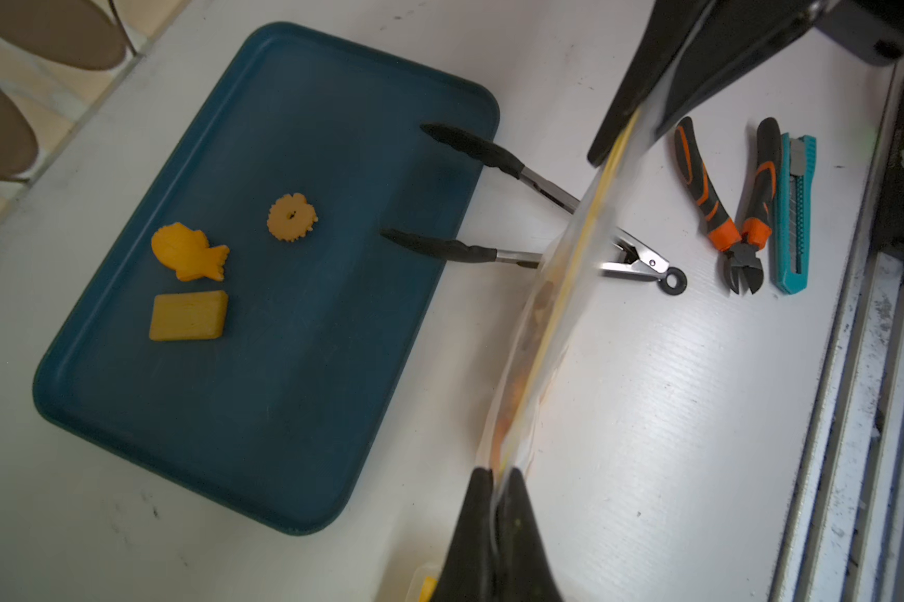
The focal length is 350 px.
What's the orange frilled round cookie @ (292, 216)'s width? 39 mm
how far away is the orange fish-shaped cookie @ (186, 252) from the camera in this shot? 287 mm
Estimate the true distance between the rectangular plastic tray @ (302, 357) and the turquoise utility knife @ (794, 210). 438 mm
